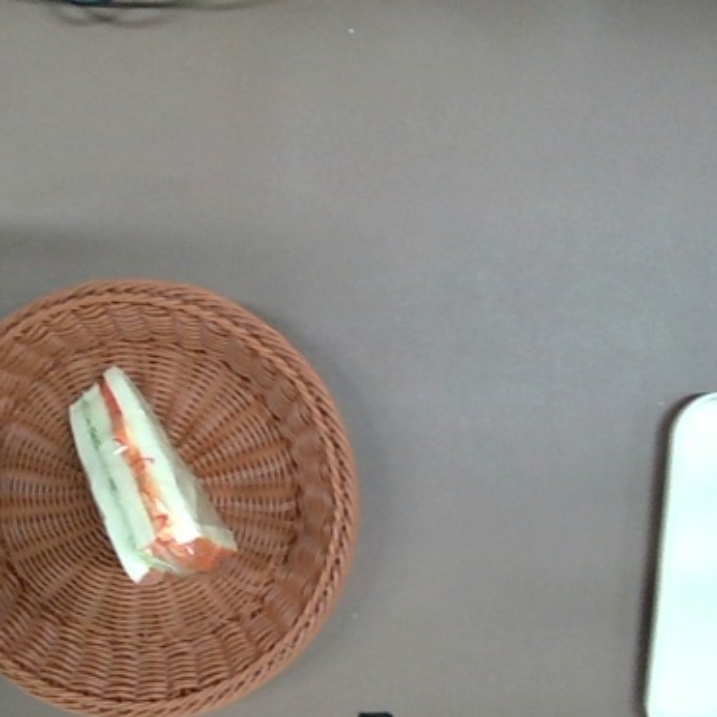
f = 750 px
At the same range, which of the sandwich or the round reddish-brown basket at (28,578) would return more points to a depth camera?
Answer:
the round reddish-brown basket
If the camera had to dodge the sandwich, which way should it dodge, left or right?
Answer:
right
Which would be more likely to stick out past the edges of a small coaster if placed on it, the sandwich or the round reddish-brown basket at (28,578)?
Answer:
the round reddish-brown basket
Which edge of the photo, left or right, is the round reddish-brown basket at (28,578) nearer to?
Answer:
left
